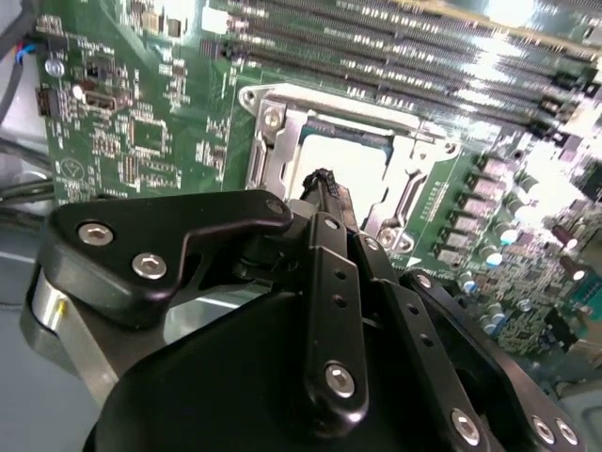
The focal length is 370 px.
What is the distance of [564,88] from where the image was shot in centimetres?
15.1

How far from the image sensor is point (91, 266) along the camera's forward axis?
0.066m

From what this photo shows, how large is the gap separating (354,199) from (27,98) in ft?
0.572

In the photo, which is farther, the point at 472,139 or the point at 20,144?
the point at 20,144

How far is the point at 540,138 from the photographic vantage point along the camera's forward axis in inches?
6.15

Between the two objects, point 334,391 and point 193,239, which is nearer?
point 334,391

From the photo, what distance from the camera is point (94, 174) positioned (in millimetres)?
194

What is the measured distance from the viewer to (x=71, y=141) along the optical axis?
0.185 m

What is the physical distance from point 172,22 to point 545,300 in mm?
244

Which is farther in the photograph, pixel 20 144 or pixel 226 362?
pixel 20 144

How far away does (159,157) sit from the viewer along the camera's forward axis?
0.186 m

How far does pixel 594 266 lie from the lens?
0.188 meters

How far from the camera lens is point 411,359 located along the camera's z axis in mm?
77

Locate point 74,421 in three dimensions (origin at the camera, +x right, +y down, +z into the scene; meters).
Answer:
(-0.094, 0.083, 0.154)

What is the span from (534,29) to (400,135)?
64 millimetres

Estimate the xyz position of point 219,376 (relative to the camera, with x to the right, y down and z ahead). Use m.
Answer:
(-0.014, 0.026, 0.063)

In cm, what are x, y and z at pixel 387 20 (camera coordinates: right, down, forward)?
(3.4, -8.0, 14.5)

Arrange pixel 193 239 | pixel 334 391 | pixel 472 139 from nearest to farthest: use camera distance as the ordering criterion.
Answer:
pixel 334 391 → pixel 193 239 → pixel 472 139

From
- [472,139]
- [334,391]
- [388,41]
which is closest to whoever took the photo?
[334,391]

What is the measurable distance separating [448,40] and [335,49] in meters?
0.045

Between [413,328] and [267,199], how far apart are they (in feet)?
0.184

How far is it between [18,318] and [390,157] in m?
0.200

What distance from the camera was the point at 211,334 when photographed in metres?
0.070
